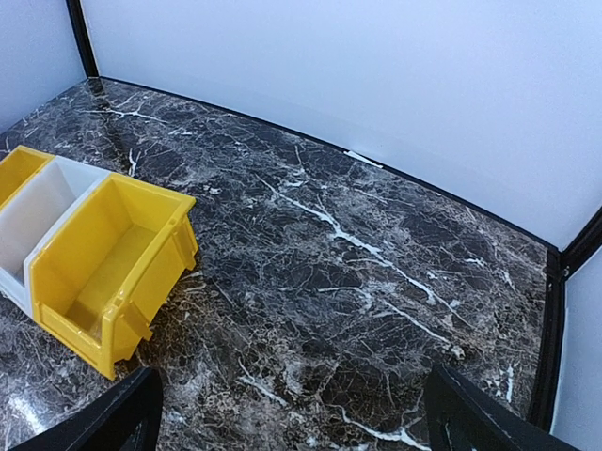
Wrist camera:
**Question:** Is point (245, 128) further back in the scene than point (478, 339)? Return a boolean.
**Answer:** true

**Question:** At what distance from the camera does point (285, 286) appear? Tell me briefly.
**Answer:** It's roughly 32.7cm from the lens.

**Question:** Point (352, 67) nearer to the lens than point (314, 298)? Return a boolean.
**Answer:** false

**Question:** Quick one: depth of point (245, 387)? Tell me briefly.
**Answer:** Maybe 25.7cm.

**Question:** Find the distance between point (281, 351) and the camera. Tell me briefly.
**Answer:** Point (281, 351) sits about 28.1cm away.

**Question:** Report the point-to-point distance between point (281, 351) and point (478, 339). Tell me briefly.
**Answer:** Roughly 20.5cm.

